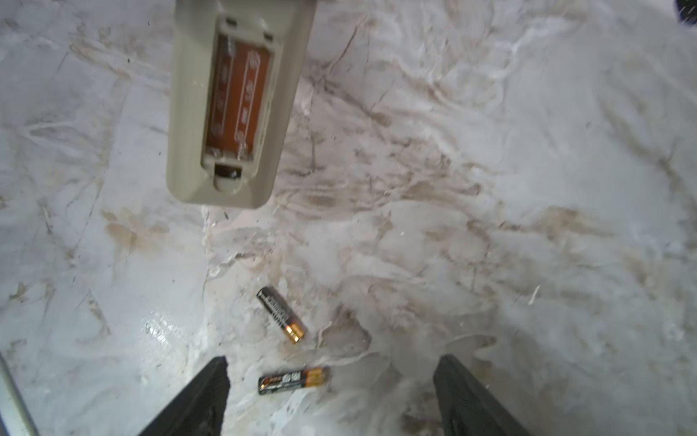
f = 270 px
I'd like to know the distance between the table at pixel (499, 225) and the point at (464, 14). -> 24 centimetres
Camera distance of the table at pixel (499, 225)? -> 24 centimetres
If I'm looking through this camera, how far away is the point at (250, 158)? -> 12 centimetres
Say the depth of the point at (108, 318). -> 19 centimetres
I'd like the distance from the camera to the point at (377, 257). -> 22 centimetres
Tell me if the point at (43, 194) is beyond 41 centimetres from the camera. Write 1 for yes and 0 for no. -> 0
